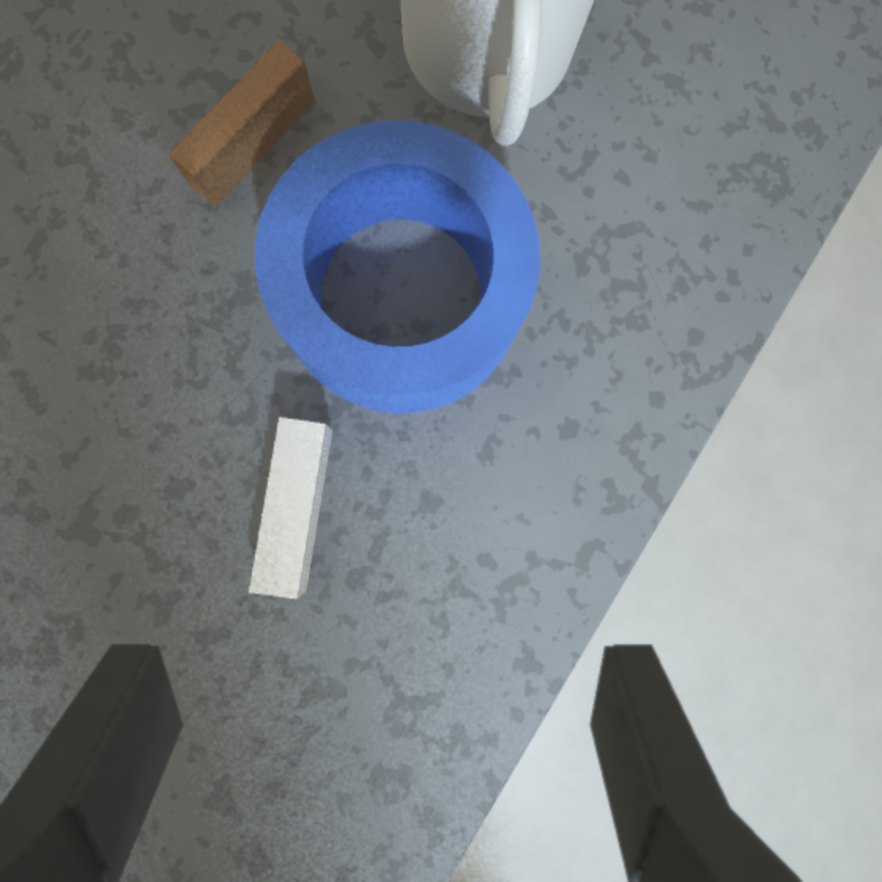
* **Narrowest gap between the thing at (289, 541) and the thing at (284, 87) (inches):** 4.4
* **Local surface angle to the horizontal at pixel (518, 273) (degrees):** 0
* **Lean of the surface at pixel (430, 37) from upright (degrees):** 2
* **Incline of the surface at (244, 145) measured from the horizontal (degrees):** 90
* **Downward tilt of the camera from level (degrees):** 83
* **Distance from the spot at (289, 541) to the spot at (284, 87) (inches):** 7.9
